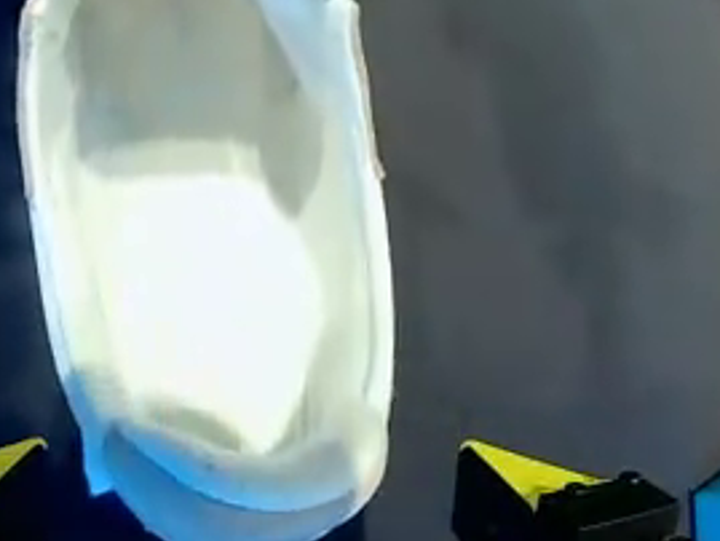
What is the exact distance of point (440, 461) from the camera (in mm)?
222

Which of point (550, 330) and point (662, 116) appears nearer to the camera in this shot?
point (550, 330)

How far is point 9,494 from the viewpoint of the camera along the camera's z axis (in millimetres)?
78

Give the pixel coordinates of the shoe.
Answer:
(207,261)

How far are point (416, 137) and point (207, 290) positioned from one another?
12.3 centimetres

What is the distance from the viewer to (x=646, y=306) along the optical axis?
0.284 meters

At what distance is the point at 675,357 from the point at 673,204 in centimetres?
9.5

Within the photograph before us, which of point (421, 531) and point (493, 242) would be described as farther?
point (493, 242)

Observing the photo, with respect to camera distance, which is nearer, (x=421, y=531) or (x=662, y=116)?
(x=421, y=531)

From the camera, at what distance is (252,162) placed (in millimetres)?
209

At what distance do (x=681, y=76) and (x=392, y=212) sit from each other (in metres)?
0.291

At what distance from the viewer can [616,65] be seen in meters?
0.334

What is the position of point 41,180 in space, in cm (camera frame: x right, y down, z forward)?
(-6.8, -1.9, 10.7)

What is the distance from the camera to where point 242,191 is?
0.208 metres

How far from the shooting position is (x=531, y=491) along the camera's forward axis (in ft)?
0.286

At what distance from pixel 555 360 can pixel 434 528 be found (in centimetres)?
9.5

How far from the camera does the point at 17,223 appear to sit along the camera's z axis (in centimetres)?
18.9

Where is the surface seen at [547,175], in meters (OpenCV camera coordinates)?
(0.099, -0.048, 0.281)
